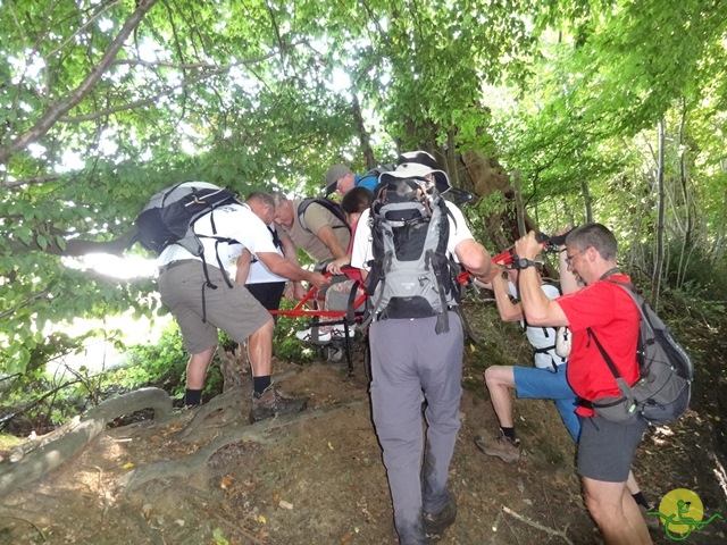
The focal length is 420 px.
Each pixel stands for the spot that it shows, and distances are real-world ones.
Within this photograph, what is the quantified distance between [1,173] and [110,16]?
2419 mm

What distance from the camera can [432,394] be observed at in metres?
2.95

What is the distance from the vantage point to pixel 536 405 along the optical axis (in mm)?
5582

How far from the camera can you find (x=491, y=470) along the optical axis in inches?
162

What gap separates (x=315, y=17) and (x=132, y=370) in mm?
6247

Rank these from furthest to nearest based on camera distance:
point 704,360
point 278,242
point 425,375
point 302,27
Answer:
1. point 704,360
2. point 302,27
3. point 278,242
4. point 425,375

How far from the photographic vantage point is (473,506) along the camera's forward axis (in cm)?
367

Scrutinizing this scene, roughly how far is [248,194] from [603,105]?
594cm

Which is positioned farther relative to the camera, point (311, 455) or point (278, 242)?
point (278, 242)

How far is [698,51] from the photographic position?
5.85 metres

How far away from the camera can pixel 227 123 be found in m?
5.45

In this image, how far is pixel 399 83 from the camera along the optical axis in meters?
5.36

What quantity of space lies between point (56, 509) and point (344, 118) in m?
5.15

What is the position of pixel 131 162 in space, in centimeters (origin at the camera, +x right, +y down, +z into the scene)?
(-194, -92, 350)

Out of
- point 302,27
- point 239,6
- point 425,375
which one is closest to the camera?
point 425,375

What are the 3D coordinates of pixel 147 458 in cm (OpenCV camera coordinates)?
(-174, 150, 337)

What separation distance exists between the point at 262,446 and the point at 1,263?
2.28 meters

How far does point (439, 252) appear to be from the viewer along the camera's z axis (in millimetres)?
2721

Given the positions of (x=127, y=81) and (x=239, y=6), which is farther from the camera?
(x=239, y=6)

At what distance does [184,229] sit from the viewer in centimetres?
331

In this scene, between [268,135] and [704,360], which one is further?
[704,360]

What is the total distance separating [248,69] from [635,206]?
15.0m

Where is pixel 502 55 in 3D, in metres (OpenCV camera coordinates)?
(1.76, -2.76, 5.30)
